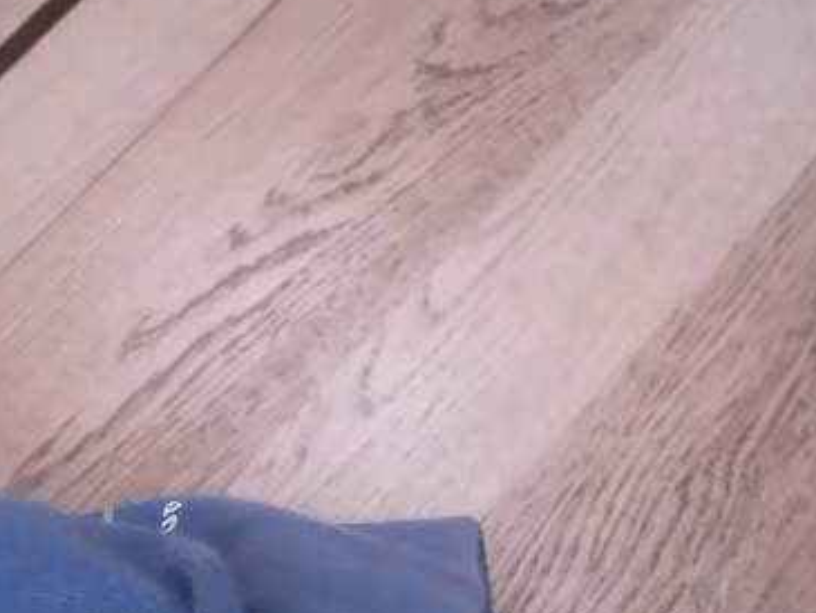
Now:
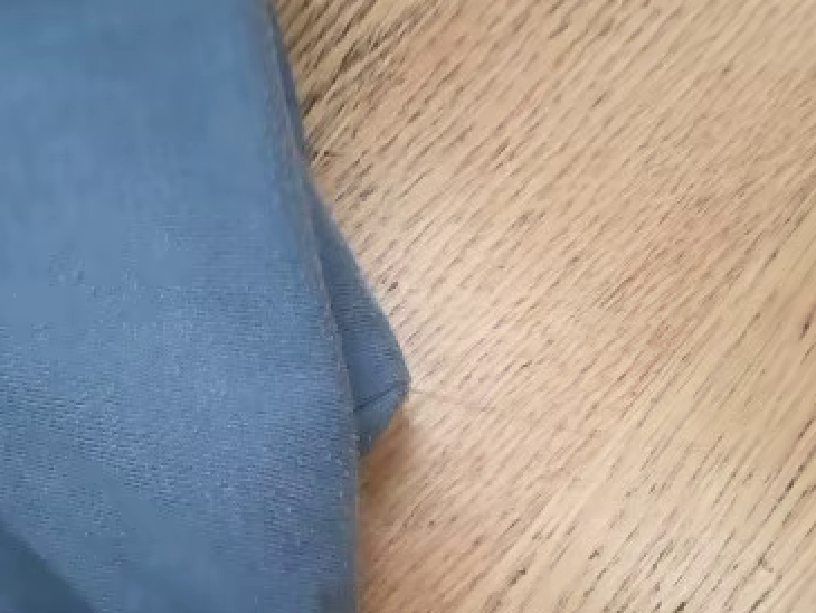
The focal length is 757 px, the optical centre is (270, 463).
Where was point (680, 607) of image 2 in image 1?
out of view
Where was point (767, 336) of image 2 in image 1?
out of view
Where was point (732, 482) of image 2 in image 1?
out of view
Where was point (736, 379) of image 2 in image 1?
out of view
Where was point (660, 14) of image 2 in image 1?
out of view
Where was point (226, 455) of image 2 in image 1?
out of view
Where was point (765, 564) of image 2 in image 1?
out of view
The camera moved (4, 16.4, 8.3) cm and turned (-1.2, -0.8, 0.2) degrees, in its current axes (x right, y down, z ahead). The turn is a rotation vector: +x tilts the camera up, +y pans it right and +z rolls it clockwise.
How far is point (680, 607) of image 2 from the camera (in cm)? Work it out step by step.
Match in image 1: out of view, so can't triangulate
Depth ≈ 11.9 cm
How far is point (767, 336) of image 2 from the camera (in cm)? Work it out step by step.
Match in image 1: out of view, so can't triangulate
Depth ≈ 12.6 cm
